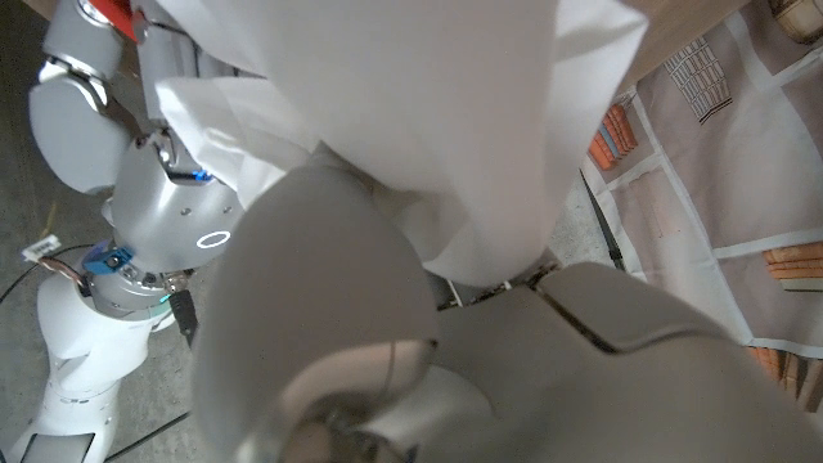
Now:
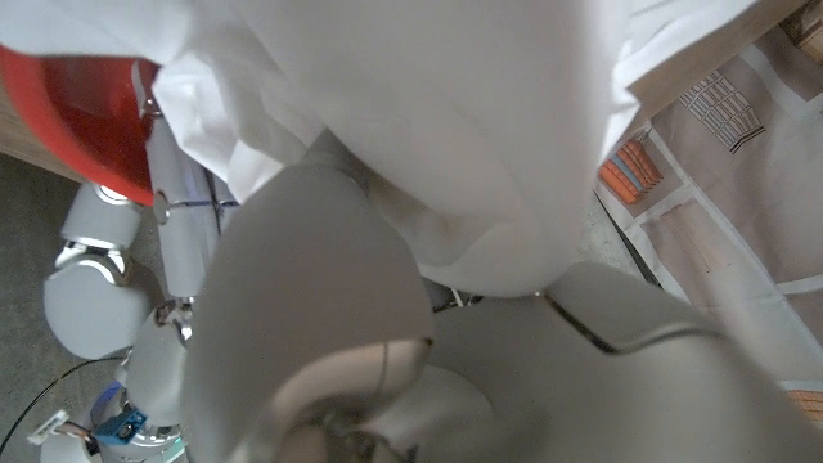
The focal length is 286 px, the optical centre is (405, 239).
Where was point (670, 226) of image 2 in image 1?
[636, 193]
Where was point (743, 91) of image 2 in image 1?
[721, 61]
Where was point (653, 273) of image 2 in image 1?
[615, 237]
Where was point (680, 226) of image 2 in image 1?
[645, 194]
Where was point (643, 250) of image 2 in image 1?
[609, 216]
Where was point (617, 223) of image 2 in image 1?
[591, 188]
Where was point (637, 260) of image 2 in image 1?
[602, 225]
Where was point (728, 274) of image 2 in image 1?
[676, 240]
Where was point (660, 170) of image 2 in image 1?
[636, 137]
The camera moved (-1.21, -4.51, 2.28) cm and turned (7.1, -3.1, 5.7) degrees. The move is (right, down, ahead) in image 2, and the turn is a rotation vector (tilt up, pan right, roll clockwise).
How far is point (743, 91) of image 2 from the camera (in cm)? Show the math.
Same point in image 1: (721, 61)
Lens distortion: small, but non-square pixels can throw off triangulation
Estimated depth ≈ 43.1 cm
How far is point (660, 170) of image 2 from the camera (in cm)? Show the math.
Same point in image 1: (636, 137)
Lens distortion: small, but non-square pixels can throw off triangulation
Estimated depth ≈ 59.6 cm
